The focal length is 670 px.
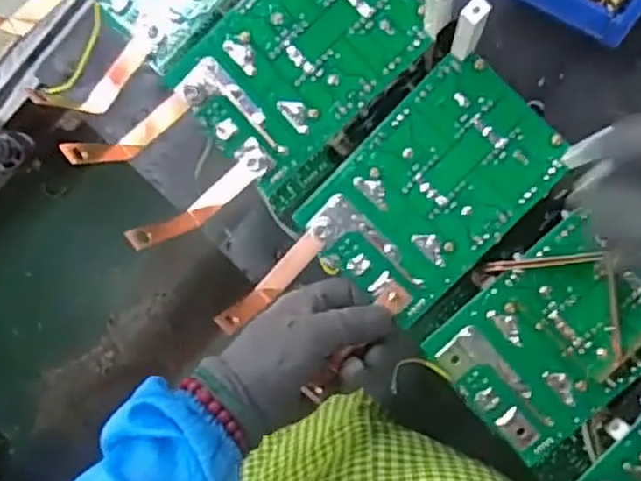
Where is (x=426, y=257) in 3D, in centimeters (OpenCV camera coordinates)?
(7.3, 1.2, 45.5)

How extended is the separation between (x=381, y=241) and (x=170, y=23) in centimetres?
21.1

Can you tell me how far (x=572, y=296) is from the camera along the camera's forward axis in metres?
0.445

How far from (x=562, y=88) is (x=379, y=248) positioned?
0.242 metres

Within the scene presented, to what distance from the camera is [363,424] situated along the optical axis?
542 mm

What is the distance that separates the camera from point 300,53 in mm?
461

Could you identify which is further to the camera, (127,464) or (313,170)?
(313,170)

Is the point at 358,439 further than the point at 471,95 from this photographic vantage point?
Yes

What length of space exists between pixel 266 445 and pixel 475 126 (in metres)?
0.326

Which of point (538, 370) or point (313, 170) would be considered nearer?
point (538, 370)

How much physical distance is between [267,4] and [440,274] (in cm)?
22.0

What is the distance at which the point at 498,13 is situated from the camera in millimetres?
561

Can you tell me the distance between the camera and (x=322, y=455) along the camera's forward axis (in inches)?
21.24

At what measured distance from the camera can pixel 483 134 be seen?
0.446m

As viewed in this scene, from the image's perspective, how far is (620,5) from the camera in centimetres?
51.9

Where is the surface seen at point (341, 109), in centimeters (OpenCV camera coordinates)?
(1.5, -8.9, 45.9)

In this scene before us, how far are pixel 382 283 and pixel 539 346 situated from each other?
0.374 feet

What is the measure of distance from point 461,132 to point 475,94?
0.027m

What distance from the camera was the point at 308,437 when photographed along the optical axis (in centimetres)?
56.4

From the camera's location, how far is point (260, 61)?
465mm

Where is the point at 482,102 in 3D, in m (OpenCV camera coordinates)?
(0.109, -0.092, 0.448)

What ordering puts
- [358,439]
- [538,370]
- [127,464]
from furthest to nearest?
1. [358,439]
2. [538,370]
3. [127,464]

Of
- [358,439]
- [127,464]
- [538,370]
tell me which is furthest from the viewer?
[358,439]
